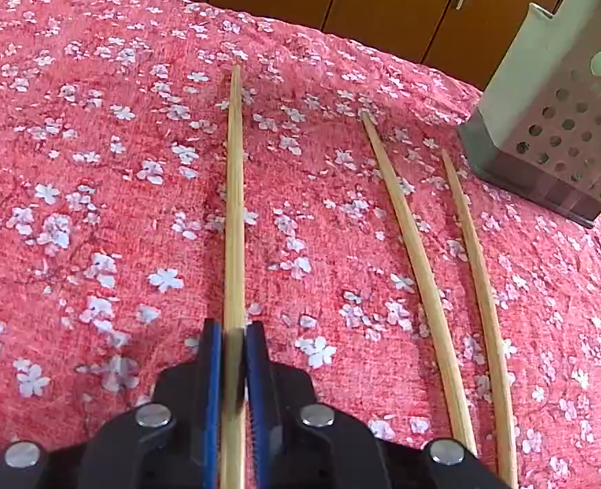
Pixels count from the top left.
closest to lens, point (204, 34) or point (574, 69): point (574, 69)
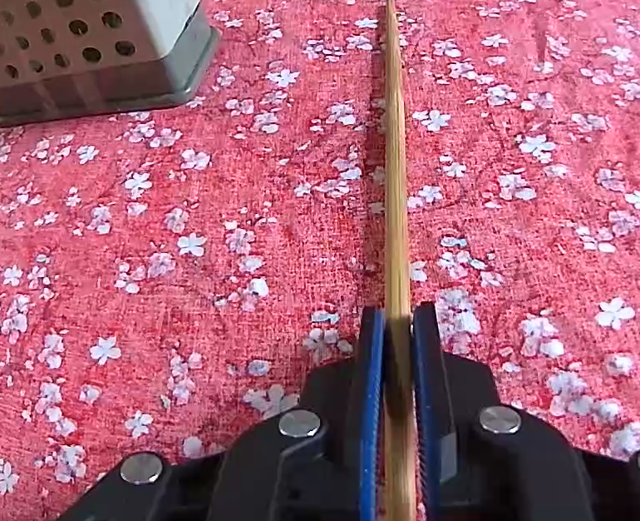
closest to lens, point (352, 8) or point (179, 225): point (179, 225)
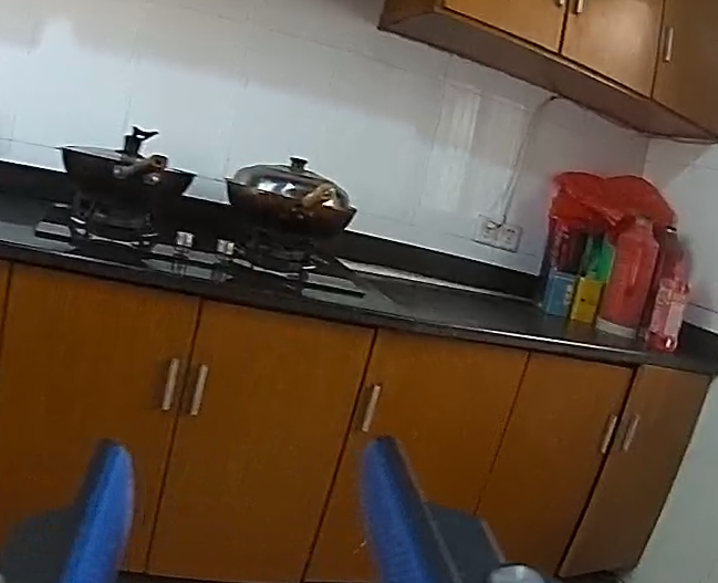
closest to lens, point (685, 160) or point (270, 581): point (270, 581)
